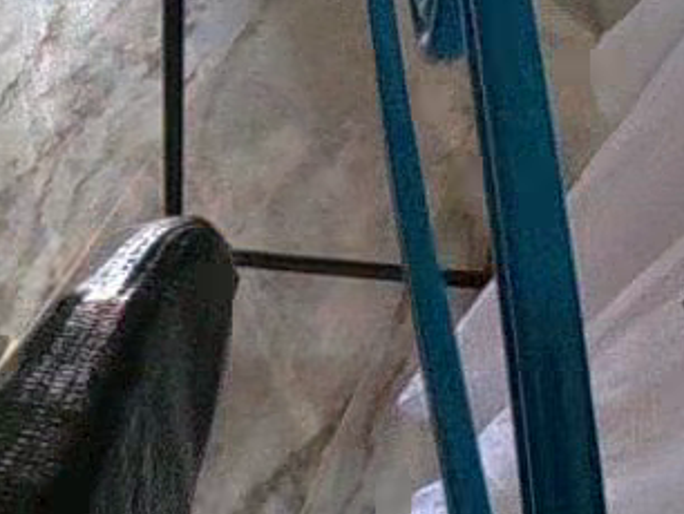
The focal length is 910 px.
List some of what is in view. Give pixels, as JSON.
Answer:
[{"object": "blue hanger", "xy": [501, 177]}]

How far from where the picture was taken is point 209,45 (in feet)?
3.65

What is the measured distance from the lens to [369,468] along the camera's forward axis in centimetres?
85.7

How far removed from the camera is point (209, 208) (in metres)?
0.99

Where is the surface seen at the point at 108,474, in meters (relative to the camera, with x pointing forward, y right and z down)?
(0.064, -0.016, 0.015)

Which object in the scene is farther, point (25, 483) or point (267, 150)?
point (267, 150)

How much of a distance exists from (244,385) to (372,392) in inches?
4.91

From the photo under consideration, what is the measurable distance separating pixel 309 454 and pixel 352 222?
0.870 feet

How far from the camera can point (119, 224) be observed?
964 mm

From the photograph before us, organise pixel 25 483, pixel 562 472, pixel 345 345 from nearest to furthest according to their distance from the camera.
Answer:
pixel 25 483 → pixel 562 472 → pixel 345 345

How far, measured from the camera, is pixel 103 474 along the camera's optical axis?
0.06m

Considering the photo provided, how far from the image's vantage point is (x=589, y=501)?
0.09 metres

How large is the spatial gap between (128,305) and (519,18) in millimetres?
56

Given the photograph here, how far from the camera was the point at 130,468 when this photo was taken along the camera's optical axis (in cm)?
6.8

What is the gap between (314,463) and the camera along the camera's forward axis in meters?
0.85

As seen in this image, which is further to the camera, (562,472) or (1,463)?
(562,472)

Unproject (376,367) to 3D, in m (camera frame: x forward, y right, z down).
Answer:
(0.909, 0.036, 0.111)
